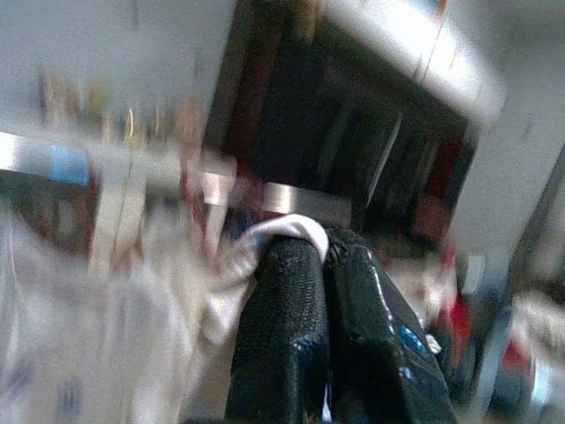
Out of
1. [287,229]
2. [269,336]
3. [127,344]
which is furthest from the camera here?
[127,344]

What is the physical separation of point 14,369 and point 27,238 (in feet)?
0.649

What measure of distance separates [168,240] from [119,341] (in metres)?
0.228

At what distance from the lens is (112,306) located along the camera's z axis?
504 mm

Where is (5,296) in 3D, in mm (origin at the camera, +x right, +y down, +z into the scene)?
(-401, 119, 508)

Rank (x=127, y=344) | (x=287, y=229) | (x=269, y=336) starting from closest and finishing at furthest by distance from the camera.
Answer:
(x=269, y=336)
(x=287, y=229)
(x=127, y=344)

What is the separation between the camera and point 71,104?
3.756 ft

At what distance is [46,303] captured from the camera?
0.512 metres

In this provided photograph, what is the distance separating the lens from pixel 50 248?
0.509m

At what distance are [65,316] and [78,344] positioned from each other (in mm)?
44

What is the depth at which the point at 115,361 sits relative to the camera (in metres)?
0.515

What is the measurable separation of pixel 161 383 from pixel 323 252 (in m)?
0.533

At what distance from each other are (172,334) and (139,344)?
0.048 metres

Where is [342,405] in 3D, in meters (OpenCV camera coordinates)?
(0.009, 0.034, 0.064)

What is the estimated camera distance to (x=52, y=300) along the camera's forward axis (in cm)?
51.2

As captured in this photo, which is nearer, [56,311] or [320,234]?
[320,234]

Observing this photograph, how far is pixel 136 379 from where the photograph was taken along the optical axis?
51.4 cm

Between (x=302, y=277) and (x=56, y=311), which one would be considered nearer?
(x=302, y=277)

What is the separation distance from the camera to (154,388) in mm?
520

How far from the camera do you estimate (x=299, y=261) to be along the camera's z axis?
0.239 ft

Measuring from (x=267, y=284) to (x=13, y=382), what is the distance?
659mm

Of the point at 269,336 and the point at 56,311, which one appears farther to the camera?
the point at 56,311

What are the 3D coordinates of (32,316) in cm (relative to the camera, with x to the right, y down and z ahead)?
(-36.8, 15.0, 51.5)
